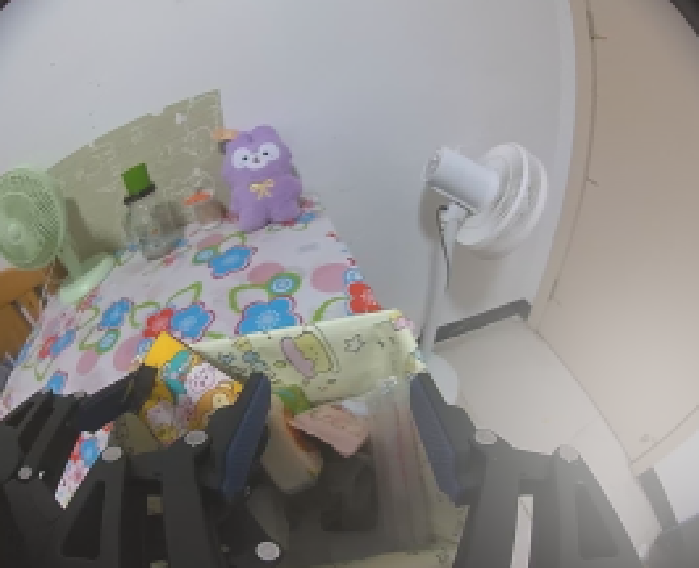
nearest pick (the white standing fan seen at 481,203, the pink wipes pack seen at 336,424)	the pink wipes pack
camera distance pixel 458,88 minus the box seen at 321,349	40.9 cm
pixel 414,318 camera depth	101.7 cm
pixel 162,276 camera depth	44.0 cm
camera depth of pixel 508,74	58.7 cm
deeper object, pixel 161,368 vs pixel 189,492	pixel 161,368
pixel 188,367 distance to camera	12.4 cm
